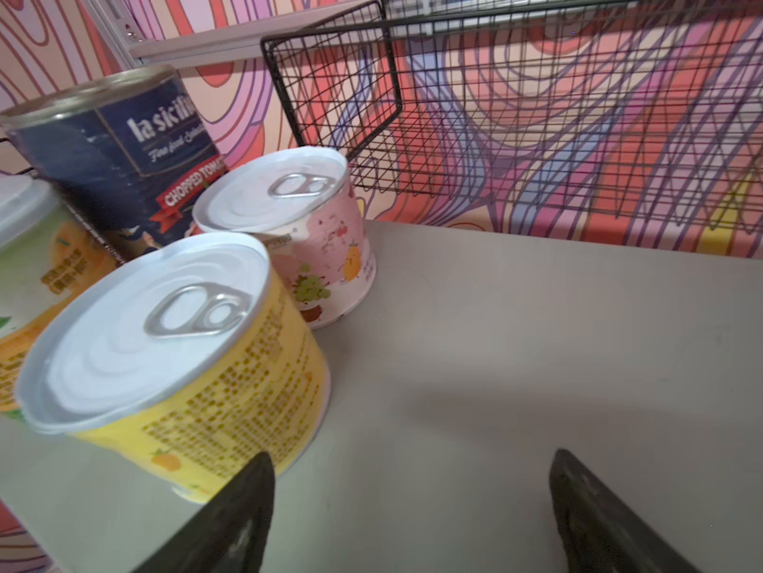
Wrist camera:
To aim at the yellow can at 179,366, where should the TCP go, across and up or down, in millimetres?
Left 59 mm and up 31 mm
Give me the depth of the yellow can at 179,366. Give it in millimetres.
85 mm
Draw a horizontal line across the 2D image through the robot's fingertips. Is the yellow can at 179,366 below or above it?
Above
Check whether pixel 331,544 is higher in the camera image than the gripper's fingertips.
No
